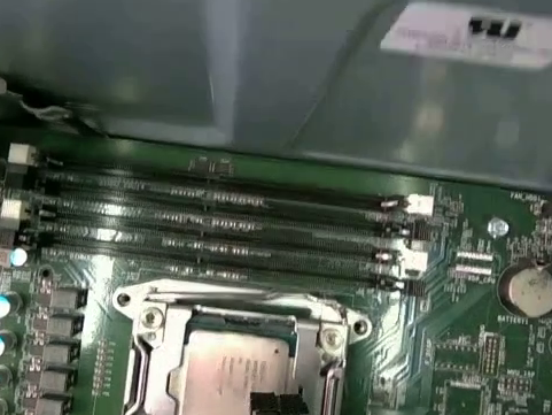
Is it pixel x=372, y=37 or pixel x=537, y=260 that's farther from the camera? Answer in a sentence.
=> Of pixel x=372, y=37 and pixel x=537, y=260, the one sitting further away is pixel x=537, y=260.
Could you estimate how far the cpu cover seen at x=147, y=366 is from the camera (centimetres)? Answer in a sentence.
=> Along the camera's viewing axis, the cpu cover seen at x=147, y=366 is 16.8 cm out.
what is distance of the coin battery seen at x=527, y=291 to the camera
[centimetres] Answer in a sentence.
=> The distance between the lens and the coin battery seen at x=527, y=291 is 18.5 cm.
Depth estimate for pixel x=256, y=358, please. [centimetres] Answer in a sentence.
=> Looking through the camera, pixel x=256, y=358 is about 17.0 cm away.
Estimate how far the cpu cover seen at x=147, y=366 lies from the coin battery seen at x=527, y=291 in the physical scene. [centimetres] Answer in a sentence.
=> The straight-line distance between the coin battery seen at x=527, y=291 and the cpu cover seen at x=147, y=366 is 15.1 cm.
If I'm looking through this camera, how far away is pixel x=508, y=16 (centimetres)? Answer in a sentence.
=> The estimated depth of pixel x=508, y=16 from the camera is 7.1 cm.
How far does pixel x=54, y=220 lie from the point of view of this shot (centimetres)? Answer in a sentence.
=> The distance from the camera to pixel x=54, y=220 comes out to 17.0 cm.
